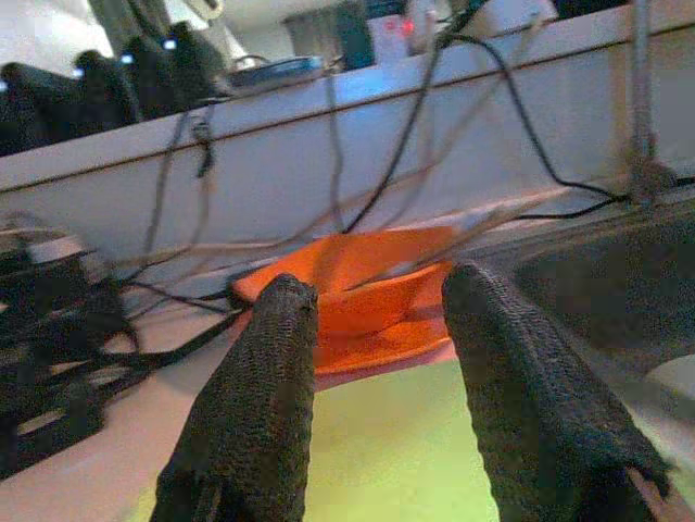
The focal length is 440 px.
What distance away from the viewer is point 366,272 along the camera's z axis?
455 mm

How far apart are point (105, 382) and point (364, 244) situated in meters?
0.27

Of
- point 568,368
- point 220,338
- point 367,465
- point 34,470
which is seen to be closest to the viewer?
point 568,368

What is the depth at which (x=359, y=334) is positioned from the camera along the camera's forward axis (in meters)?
0.36

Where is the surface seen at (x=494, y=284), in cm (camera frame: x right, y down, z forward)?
(2.8, 0.4, 8.5)

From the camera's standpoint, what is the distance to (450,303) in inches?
3.94

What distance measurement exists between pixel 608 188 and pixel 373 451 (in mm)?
498

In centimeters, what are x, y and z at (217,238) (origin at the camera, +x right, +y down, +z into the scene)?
(-16.5, -3.0, 55.2)

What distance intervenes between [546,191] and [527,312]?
549 millimetres

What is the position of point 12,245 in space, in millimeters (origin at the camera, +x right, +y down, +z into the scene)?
(-405, -21, 526)

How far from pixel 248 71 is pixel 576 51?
1.259ft

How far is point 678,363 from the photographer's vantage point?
16.64 inches

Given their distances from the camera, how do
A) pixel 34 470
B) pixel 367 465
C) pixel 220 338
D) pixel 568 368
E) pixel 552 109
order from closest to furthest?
1. pixel 568 368
2. pixel 367 465
3. pixel 34 470
4. pixel 220 338
5. pixel 552 109

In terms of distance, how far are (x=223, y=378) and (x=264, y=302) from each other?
20 millimetres

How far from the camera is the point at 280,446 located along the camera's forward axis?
6.4cm

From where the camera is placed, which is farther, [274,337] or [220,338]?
[220,338]

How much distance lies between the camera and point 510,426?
6.7cm

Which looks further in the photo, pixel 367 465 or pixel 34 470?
pixel 34 470

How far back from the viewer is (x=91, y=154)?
52.0cm

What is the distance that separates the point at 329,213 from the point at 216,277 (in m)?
0.16

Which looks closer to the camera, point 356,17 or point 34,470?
point 34,470

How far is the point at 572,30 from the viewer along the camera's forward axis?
506 mm

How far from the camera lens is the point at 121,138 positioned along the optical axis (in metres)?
0.51
